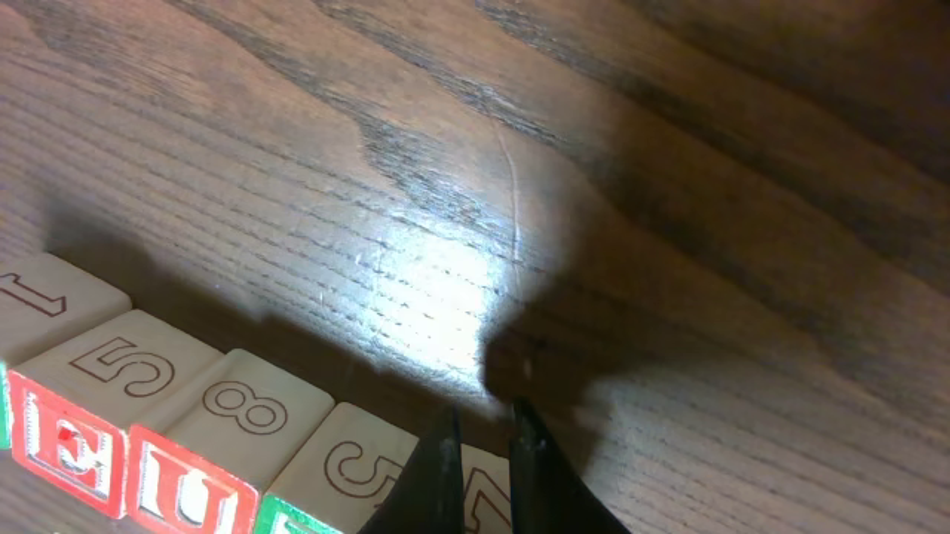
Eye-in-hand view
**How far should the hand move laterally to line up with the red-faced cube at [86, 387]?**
82 millimetres left

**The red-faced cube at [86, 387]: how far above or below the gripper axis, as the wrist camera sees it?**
5 millimetres up

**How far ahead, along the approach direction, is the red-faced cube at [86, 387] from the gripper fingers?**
approx. 9 millimetres

